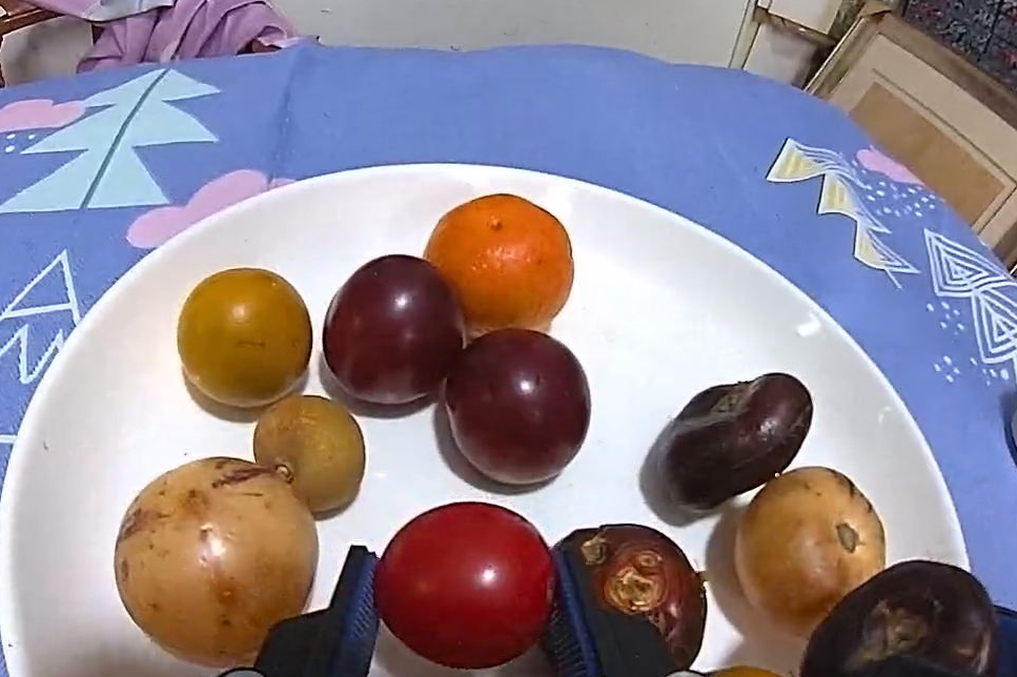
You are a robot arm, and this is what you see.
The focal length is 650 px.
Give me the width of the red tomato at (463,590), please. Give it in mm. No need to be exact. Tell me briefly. My estimate is 31 mm.
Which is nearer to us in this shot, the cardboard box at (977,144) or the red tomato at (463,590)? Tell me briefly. The red tomato sits closer.
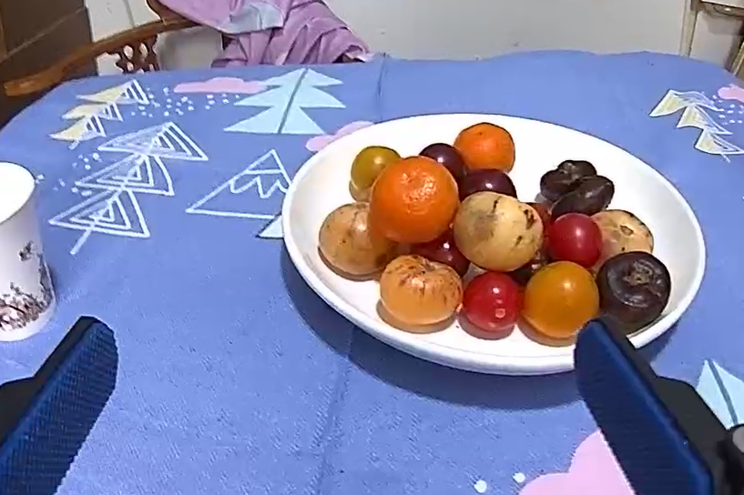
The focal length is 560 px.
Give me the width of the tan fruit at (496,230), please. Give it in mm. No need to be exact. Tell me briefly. My estimate is 45 mm.
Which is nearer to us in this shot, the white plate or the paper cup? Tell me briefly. The paper cup sits closer.
